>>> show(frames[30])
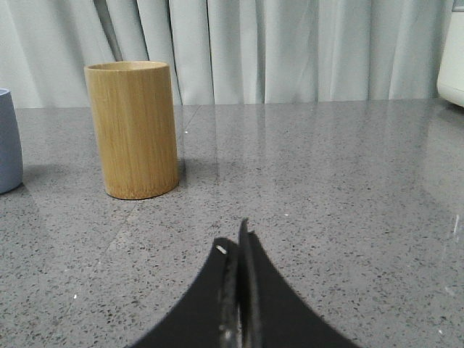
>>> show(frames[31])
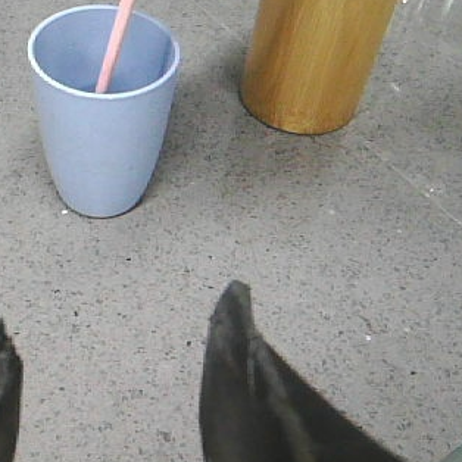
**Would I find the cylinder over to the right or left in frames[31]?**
right

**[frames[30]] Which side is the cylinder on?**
left

